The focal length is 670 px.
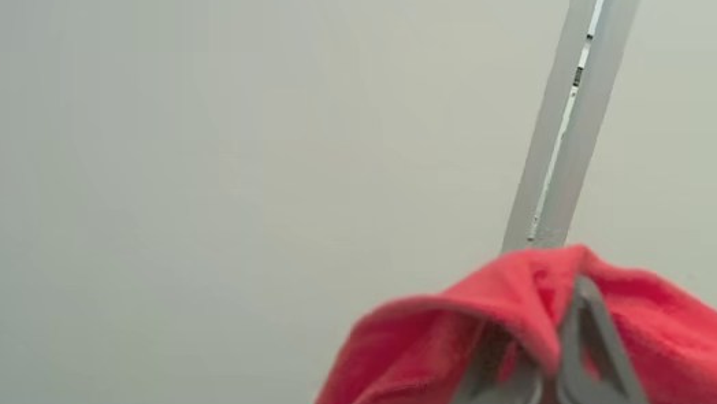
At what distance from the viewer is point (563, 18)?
693mm

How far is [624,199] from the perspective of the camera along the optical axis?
766 mm

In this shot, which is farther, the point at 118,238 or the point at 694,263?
the point at 694,263

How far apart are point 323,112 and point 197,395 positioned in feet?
1.07

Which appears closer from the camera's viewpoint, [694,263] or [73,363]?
[73,363]

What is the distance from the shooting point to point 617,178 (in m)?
0.76

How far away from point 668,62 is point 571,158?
15.8 cm

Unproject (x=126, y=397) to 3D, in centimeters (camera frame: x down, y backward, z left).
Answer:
(20.2, -73.8, 23.2)

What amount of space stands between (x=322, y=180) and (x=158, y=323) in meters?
0.22

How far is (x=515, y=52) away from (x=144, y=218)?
1.304 feet

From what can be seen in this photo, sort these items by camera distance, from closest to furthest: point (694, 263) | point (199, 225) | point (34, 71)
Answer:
point (34, 71)
point (199, 225)
point (694, 263)

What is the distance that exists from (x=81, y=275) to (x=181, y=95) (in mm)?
196

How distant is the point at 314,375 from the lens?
0.76m

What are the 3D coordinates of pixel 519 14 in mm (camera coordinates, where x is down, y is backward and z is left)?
(-194, -686, -164)

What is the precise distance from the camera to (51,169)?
66.6 cm

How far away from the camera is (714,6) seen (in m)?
0.71

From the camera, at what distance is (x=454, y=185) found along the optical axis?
2.385ft

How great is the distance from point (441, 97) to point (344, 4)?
127 millimetres

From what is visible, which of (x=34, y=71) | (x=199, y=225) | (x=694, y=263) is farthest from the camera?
(x=694, y=263)

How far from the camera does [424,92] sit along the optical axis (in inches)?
27.34

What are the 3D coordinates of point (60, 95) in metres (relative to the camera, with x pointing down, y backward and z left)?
(-0.089, -0.650, 0.247)

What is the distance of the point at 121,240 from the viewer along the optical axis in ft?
2.27
